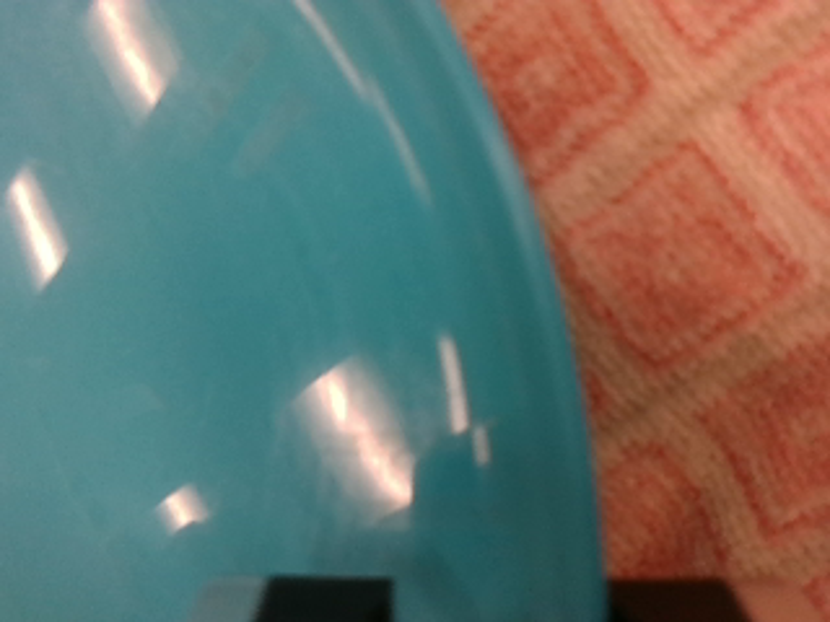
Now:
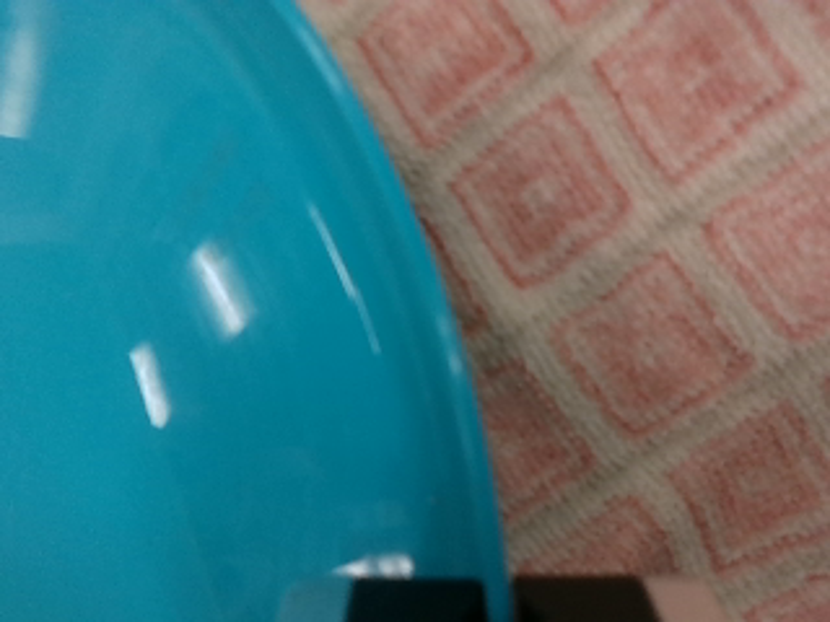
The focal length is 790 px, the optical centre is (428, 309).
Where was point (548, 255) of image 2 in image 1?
[548, 152]
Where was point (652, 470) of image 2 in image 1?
[679, 411]
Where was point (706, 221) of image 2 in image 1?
[744, 100]
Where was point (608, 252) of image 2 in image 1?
[621, 144]
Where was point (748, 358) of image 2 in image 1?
[799, 270]
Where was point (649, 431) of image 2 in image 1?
[675, 363]
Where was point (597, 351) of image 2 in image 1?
[611, 268]
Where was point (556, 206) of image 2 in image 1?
[557, 91]
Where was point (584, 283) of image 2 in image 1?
[593, 184]
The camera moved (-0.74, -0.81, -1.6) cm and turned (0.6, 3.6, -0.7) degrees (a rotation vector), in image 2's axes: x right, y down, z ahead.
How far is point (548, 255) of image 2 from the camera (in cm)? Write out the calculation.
Match in image 1: (548, 152)
Lens distortion: small
With the camera's turn undone = (548, 152) rotated by (-0.6, -3.6, 0.7) degrees = (499, 163)
Shift in y = 163 − 255 = -92 px
Pixels from centre = 163 − 309 = -146 px
Depth = (focal length × move down − pixels from centre × move ahead) ÷ shift = (790 × (-0.81) − (-146) × (-1.6)) ÷ (-92) = (-639.9 − 233.6) ÷ (-92) = -873.5 ÷ (-92) = 9.5 cm
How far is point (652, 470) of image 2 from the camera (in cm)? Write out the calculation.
Match in image 1: (679, 411)
Lens distortion: small
With the camera's turn undone = (679, 411) rotated by (-0.6, -3.6, 0.7) degrees = (624, 420)
Shift in y = 420 − 470 = -50 px
Pixels from centre = 420 − 309 = 111 px
Depth = (focal length × move down − pixels from centre × move ahead) ÷ shift = (790 × (-0.81) − 111 × (-1.6)) ÷ (-50) = (-639.9 − (-177.6)) ÷ (-50) = -462.3 ÷ (-50) = 9.2 cm
